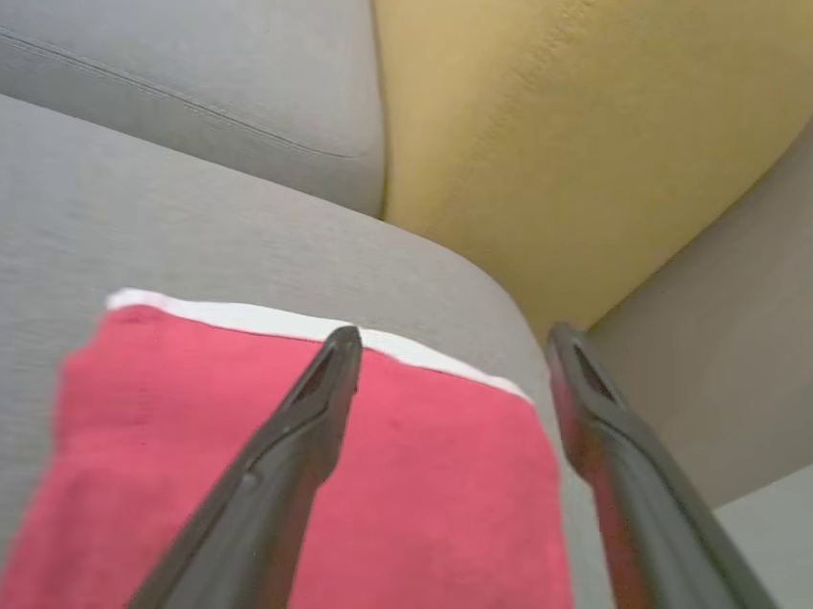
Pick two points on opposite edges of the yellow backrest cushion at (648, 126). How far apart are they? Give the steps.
Real size: about 41.1 cm
Opposite edges: (388, 126), (801, 126)
Size in the image = 801 - 388 = 413 px
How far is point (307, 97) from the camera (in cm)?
46.1
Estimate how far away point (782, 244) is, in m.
0.459
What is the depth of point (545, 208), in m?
0.459
